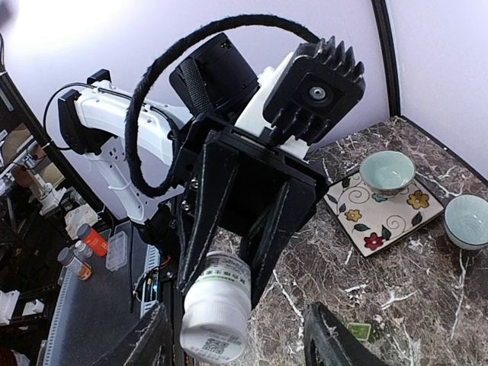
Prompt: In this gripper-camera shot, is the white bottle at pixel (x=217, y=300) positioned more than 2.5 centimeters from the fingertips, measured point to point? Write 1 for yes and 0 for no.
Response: 0

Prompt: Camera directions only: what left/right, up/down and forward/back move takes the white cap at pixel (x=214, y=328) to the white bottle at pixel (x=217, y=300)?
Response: right 0.1 centimeters, up 0.7 centimeters, forward 1.0 centimeters

